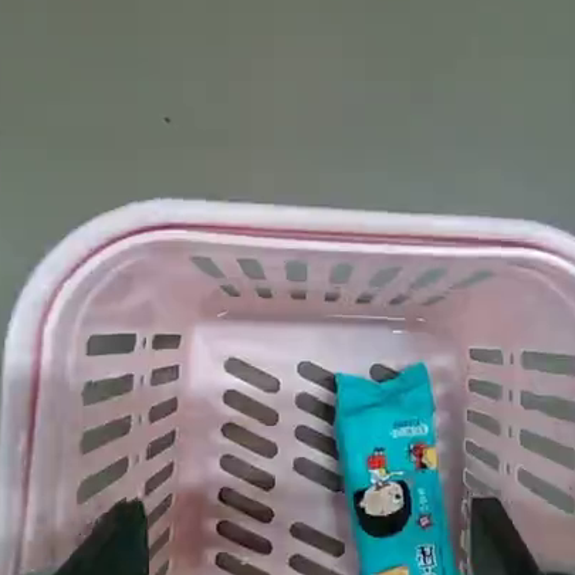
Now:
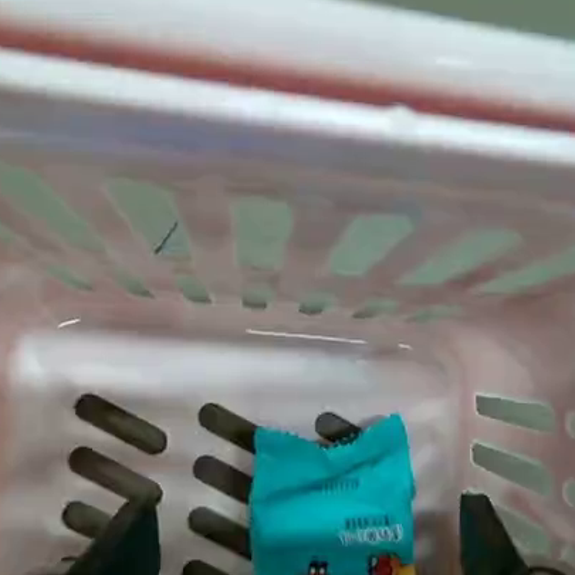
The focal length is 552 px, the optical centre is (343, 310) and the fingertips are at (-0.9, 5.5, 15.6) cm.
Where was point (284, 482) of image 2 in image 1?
[356, 403]
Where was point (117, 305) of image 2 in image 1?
[250, 303]
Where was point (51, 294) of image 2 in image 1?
[214, 299]
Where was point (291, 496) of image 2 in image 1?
[361, 411]
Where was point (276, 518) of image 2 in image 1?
[352, 424]
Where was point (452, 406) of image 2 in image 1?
[454, 356]
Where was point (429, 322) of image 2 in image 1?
[434, 305]
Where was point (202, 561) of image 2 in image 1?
[305, 457]
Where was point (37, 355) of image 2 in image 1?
[203, 336]
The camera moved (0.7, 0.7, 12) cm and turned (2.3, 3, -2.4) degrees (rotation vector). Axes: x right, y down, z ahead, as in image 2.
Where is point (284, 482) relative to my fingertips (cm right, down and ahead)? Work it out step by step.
Same point in image 1: (356, 403)
Lens distortion: small
Without the rotation = (356, 403) rotated by (-2.3, -3, 2.4) degrees = (323, 426)
Disparity in y = 426 - 482 = -56 px
Pixels from centre = 426 - 310 = 116 px
Depth = (focal length * move down - pixels from centre * move ahead) / disparity = (552 * 0.7 - 116 * 12) / (-56) = (386.4 - 1392) / (-56) = -1005.6 / (-56) = 18.0 cm
Right of the camera = (x - centre x) * depth / focal length = (284 - 343) * 18.0 / 552 = -1.9 cm
Down from the camera = (y - centre y) * depth / focal length = (482 - 310) * 18.0 / 552 = 5.6 cm
From the fingertips = (right, down, depth) - fingertips = (-1.9, 5.6, 18.0) - (-0.9, 5.5, 15.6) = (-1.0, 0.1, 2.4) cm
Between the fingers? no
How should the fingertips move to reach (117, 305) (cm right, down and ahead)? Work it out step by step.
Same point in image 1: (250, 303)
Lens distortion: small
Without the rotation = (250, 303) rotated by (-2.3, -3, 2.4) degrees = (220, 321)
Disparity in x = 220 - 117 = 103 px
Pixels from centre = 220 - 343 = -123 px
Depth = (focal length * move right - pixels from centre * move ahead) / disparity = (552 * 0.7 - (-123) * 12) / 103 = (386.4 - (-1476)) / 103 = 1862.4 / 103 = 18.1 cm
Right of the camera = (x - centre x) * depth / focal length = (117 - 343) * 18.1 / 552 = -7.4 cm
Down from the camera = (y - centre y) * depth / focal length = (305 - 310) * 18.1 / 552 = -0.2 cm
From the fingertips = (right, down, depth) - fingertips = (-7.4, -0.2, 18.1) - (-0.9, 5.5, 15.6) = (-6.5, -5.7, 2.5) cm
Between the fingers? no
